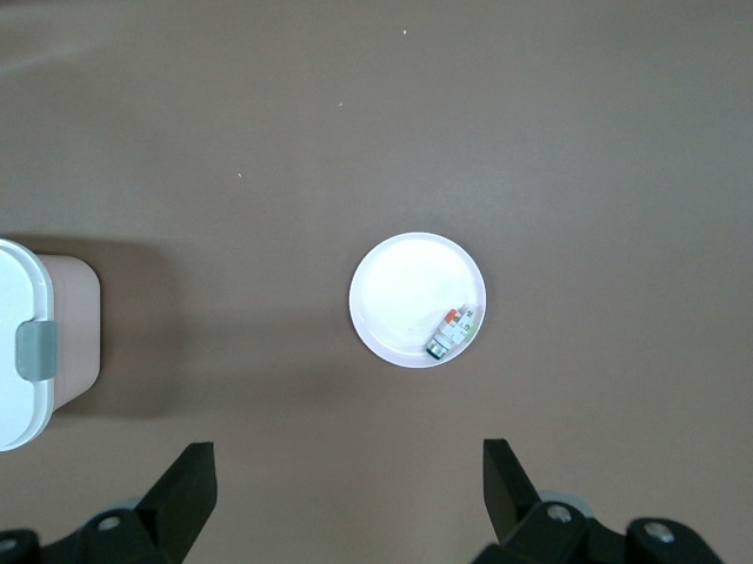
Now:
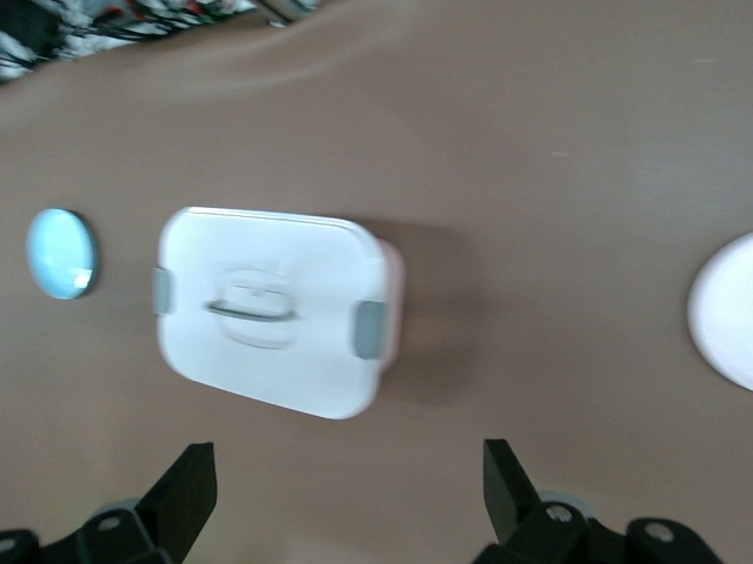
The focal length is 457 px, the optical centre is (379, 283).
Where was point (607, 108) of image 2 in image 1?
[275, 138]
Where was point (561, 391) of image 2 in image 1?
[261, 387]
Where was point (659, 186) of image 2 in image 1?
[320, 204]
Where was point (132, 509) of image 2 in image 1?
on the gripper
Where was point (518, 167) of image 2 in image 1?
[205, 187]
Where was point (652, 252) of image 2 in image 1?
[319, 259]
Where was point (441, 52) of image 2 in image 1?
[126, 74]
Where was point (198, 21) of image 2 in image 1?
out of view
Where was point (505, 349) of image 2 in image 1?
[209, 355]
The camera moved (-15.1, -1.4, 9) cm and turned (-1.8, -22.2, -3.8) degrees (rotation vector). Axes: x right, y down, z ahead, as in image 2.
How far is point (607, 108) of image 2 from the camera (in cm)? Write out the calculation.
Match in image 1: (275, 138)
Lens distortion: small
Corrected for the turn = (275, 138) rotated by (1.8, 22.2, 3.8) degrees = (465, 122)
Parallax in x = 465 - 607 = -142 px
Pixels from centre = 465 - 379 = 86 px
Depth = (focal length * move right - pixels from centre * move ahead) / parallax = (457 * (-15.1) - 86 * 9) / (-142) = (-6900.7 - 774) / (-142) = -7674.7 / (-142) = 54.0 cm
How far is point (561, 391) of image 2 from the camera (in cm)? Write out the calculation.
Match in image 1: (261, 387)
Lens distortion: small
Corrected for the turn = (261, 387) rotated by (1.8, 22.2, 3.8) degrees = (435, 367)
Parallax in x = 435 - 561 = -126 px
Pixels from centre = 435 - 379 = 56 px
Depth = (focal length * move right - pixels from centre * move ahead) / parallax = (457 * (-15.1) - 56 * 9) / (-126) = (-6900.7 - 504) / (-126) = -7404.7 / (-126) = 58.8 cm
